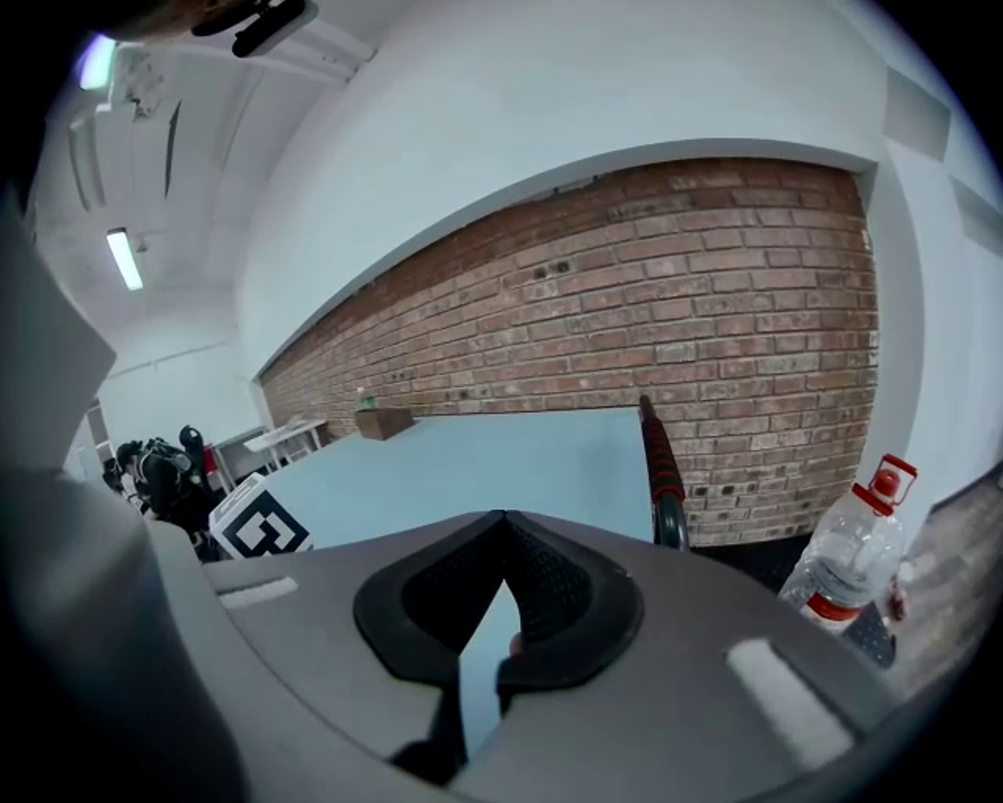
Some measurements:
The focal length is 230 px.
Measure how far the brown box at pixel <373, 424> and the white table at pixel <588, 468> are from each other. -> Roughly 76.8 centimetres.
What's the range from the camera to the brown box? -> Roughly 82.4 centimetres.
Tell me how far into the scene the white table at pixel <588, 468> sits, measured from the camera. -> Roughly 43.0 centimetres.
